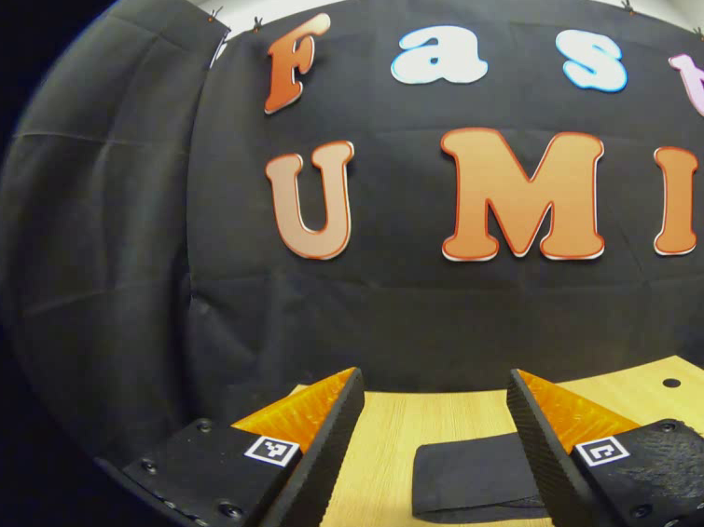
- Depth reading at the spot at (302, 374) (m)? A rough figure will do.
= 0.82
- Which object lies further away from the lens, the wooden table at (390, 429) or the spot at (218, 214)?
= spot at (218, 214)
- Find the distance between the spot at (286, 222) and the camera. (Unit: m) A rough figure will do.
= 0.72
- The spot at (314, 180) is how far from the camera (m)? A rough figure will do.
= 0.68
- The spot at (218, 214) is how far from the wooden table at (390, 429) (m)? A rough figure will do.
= 0.75
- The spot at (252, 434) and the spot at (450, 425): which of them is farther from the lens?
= spot at (450, 425)
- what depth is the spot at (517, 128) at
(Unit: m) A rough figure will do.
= 0.50
